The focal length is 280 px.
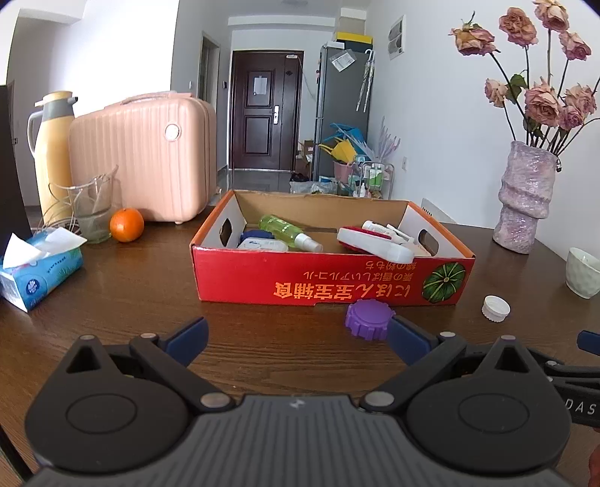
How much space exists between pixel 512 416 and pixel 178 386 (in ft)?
0.28

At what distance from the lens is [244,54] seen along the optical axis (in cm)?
371.1

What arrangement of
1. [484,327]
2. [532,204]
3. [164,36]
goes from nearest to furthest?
[484,327] → [532,204] → [164,36]

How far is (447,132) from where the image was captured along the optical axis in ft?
3.85

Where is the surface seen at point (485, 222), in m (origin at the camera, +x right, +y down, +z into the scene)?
(0.718, -0.105, 0.909)

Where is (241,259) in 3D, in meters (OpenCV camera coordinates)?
(-0.057, 0.010, 0.274)

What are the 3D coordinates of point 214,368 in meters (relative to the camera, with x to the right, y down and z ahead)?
(-0.074, 0.103, 0.221)

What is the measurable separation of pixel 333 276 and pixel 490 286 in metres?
0.28

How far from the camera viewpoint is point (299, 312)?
11.79 inches

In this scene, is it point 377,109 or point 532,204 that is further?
point 377,109

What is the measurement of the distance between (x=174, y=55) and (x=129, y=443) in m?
2.99

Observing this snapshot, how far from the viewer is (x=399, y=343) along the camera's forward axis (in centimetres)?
11.7

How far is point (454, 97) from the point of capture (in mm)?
1056

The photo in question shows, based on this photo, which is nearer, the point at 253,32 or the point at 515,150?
the point at 515,150

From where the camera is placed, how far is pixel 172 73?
2090 mm

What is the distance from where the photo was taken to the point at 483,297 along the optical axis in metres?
0.34

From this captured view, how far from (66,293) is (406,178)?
6.047 feet

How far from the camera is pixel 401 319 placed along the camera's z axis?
12.3cm

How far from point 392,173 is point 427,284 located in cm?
180.7

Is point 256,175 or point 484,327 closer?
point 484,327

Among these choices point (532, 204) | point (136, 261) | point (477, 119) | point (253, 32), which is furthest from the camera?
point (253, 32)

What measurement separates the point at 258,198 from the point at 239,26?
459.3cm

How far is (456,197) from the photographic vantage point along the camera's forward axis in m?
1.12
